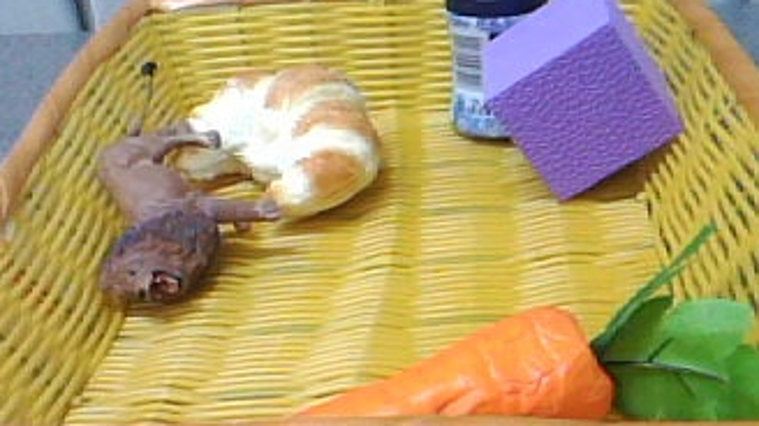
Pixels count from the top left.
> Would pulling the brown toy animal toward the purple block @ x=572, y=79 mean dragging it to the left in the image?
no
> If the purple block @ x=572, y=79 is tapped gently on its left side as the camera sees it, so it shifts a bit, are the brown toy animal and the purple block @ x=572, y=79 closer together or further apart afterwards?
further apart
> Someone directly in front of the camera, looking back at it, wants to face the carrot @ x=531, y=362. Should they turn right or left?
left
